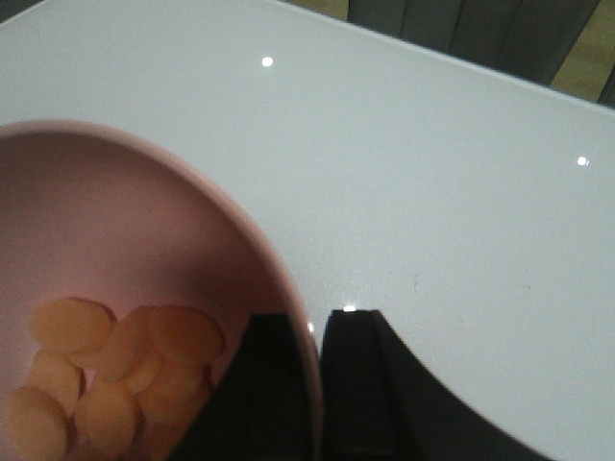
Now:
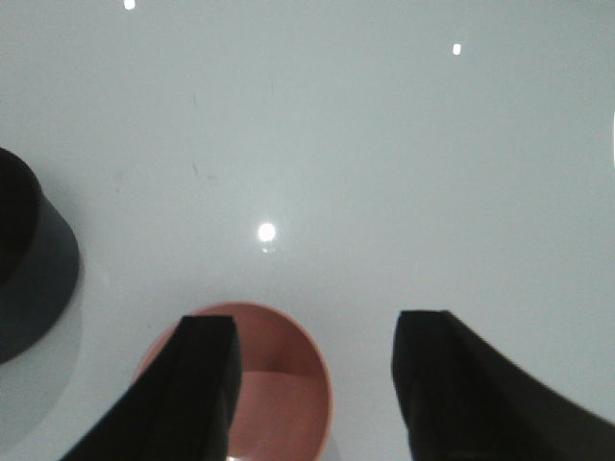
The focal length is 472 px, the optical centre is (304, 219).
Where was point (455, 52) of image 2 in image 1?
out of view
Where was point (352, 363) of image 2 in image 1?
out of view
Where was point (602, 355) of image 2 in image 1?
out of view
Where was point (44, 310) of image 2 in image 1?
out of view
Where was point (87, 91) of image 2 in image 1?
[273, 230]
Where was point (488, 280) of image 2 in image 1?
out of view
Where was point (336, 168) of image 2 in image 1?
out of view
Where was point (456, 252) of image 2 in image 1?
out of view
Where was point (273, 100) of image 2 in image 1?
[527, 305]
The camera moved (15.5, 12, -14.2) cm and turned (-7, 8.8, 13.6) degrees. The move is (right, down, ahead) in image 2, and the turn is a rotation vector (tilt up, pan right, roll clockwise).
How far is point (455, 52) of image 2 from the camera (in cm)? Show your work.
In image 1: out of view, so can't triangulate
Depth by eye ≈ 57.4 cm
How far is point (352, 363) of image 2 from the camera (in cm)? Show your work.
In image 1: out of view, so can't triangulate
Depth by eye ≈ 37.9 cm
